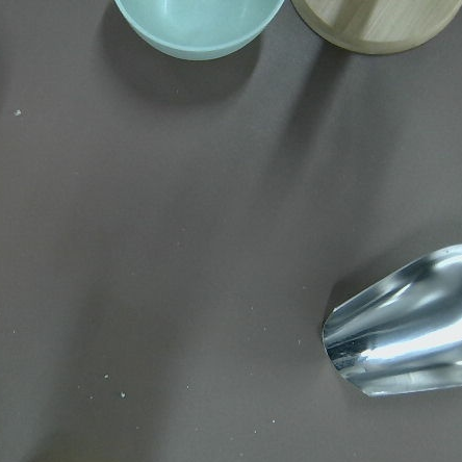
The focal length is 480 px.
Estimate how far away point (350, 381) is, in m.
0.363
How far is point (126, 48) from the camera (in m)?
0.405
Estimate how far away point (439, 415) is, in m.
0.364
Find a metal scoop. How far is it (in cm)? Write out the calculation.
Pixel: (422, 331)
Opposite edges: (408, 264), (424, 390)
Span in pixels = sqrt((424 - 408)^2 + (390 - 264)^2) = 127 px
Physical span ≈ 9.2 cm
Depth = focal length * physical span / span in pixels = 480 * 9.2 / 127 = 34.8 cm
